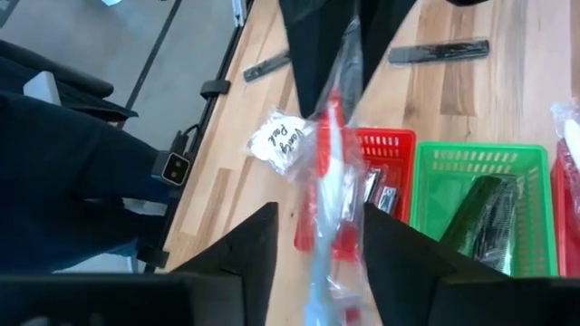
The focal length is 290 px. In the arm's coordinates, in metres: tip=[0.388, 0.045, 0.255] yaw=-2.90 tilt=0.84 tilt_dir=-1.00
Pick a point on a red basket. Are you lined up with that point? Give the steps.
Red basket: at (385, 148)
Spot straight below the gripper: (318, 214)
Gap right in the image ≈ 0.028 m
Gap up in the image ≈ 0.137 m
Image right, in the arm's axes = (cos(yaw), sin(yaw)) = (cos(-2.90), sin(-2.90)) = (-0.971, -0.239)
Image up, in the arm's axes = (-sin(yaw), cos(yaw)) = (0.239, -0.971)
Move = gap right × image right + gap up × image up = 0.028 × (-0.971, -0.239) + 0.137 × (0.239, -0.971) = (0.006, -0.140) m
Target = tip + move = (0.388, 0.045) + (0.006, -0.140) = (0.394, -0.095) m
Distance to move = √(0.006² + (-0.140)²) = 0.140 m
Lined up (within 0.02 m)? 0.140 ≥ 0.02, so no
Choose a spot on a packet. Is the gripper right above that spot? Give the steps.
Packet: at (328, 172)
Spot straight below the gripper: (318, 214)
Gap right in the image ≈ 0.008 m
Gap up in the image ≈ 0.008 m
Image right, in the arm's axes = (cos(yaw), sin(yaw)) = (cos(-2.90), sin(-2.90)) = (-0.971, -0.239)
Image up, in the arm's axes = (-sin(yaw), cos(yaw)) = (0.239, -0.971)
Move = gap right × image right + gap up × image up = 0.008 × (-0.971, -0.239) + 0.008 × (0.239, -0.971) = (-0.006, -0.010) m
Target = tip + move = (0.388, 0.045) + (-0.006, -0.010) = (0.382, 0.035) m
Distance to move = √((-0.006)² + (-0.010)²) = 0.012 m
Lined up (within 0.02 m)? 0.012 < 0.02, so yes
